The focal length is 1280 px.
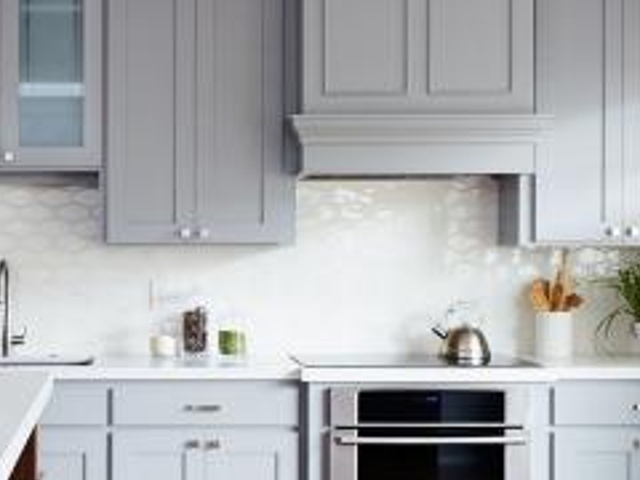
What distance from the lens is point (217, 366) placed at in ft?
15.1

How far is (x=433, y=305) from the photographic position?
524 cm

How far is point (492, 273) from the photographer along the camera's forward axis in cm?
527

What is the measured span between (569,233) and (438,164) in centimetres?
61

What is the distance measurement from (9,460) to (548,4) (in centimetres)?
358

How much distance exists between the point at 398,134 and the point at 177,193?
2.77 ft

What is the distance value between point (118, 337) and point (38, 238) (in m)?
0.51

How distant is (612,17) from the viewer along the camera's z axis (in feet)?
16.5

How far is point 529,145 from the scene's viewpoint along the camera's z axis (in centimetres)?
481

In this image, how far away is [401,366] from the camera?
4656mm

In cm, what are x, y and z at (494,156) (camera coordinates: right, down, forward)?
(63, -30, 480)

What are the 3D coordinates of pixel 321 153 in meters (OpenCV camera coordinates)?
(0.00, -0.31, 4.69)

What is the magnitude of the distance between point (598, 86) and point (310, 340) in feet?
4.81

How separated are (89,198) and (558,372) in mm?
1924

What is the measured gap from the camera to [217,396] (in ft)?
14.9

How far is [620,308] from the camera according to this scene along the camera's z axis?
17.4 ft

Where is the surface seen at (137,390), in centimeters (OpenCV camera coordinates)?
(-65, 54, 450)

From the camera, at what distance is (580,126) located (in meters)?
4.98
